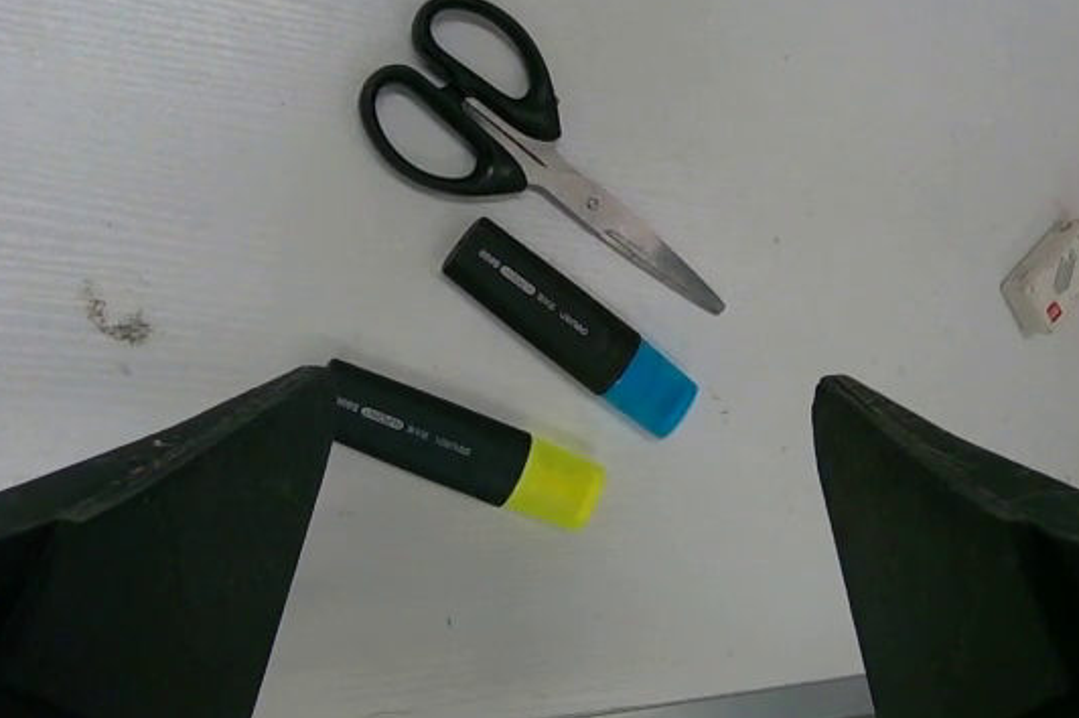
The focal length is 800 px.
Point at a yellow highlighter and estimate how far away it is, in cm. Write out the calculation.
Pixel: (414, 431)
Opposite edges: (443, 483), (472, 410)
Span in pixels = √((472 − 443)² + (483 − 410)²) = 79 px
Real span ≈ 2.6 cm
Depth = focal length × real span ÷ span in pixels = 800 × 2.6 ÷ 79 = 26.3 cm
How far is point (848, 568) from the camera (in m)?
0.13
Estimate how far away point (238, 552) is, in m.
0.11
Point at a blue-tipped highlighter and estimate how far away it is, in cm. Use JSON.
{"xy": [491, 264], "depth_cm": 26.5}
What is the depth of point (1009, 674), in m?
0.08
